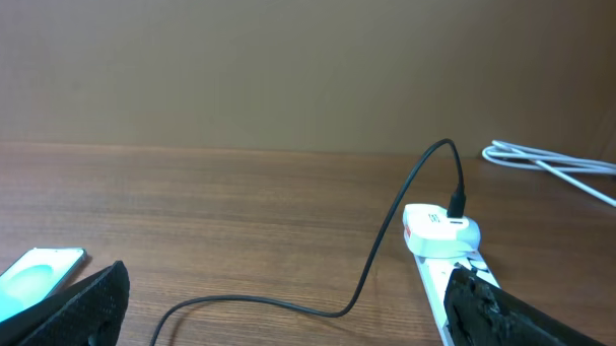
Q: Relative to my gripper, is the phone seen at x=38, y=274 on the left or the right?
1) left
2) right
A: 1
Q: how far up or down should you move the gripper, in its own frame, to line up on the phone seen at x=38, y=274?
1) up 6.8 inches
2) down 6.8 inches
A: 2
